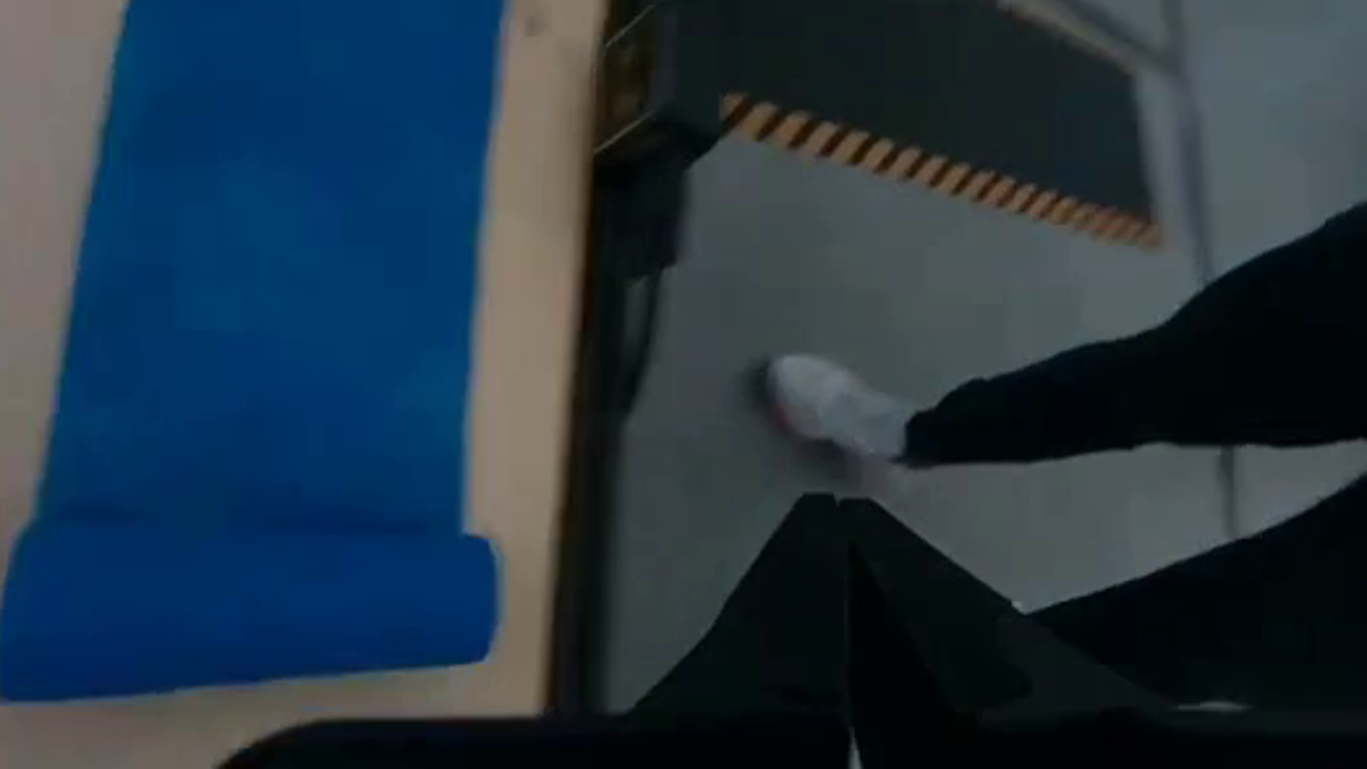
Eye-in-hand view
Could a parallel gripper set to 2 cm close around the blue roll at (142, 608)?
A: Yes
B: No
B
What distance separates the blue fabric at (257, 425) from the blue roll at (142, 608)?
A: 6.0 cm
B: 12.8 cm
A
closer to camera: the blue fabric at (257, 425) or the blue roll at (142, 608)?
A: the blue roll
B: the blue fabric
A
